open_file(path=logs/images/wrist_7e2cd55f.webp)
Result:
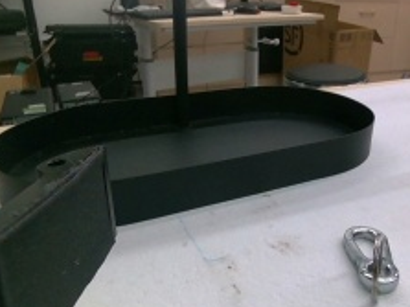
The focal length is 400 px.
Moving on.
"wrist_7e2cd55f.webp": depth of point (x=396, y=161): 30.9 centimetres
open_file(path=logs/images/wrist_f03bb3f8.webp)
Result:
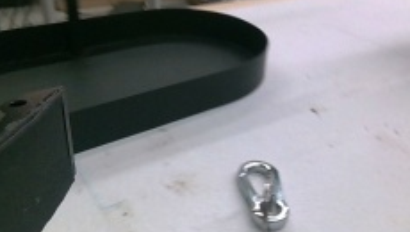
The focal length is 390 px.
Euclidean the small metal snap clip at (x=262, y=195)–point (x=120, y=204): 7.5 centimetres
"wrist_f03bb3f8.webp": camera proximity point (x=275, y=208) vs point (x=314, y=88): point (x=275, y=208)
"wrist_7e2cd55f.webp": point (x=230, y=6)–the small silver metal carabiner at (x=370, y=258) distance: 181.8 centimetres
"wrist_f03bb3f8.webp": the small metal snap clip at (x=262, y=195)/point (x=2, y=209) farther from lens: the small metal snap clip at (x=262, y=195)
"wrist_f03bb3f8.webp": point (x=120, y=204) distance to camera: 20.8 centimetres
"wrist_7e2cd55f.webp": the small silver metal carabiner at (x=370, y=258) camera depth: 20.2 centimetres
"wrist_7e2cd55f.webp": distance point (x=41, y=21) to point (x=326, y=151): 294.0 centimetres
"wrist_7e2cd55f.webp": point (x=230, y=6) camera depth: 185.8 centimetres
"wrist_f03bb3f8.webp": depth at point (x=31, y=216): 7.9 centimetres
